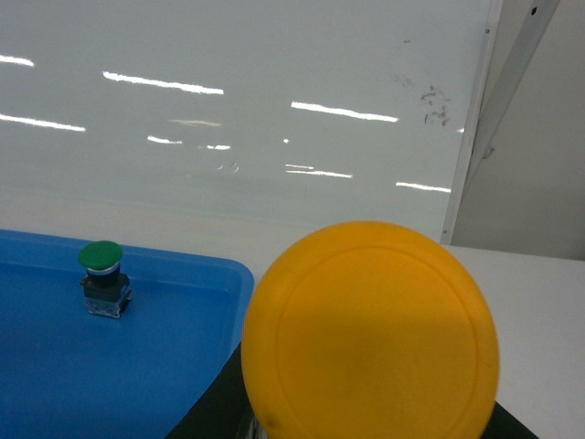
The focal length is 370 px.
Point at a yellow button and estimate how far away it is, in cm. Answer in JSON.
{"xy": [369, 335], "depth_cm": 6.4}
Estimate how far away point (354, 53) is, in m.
0.55
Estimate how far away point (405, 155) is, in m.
0.59
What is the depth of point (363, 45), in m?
0.55
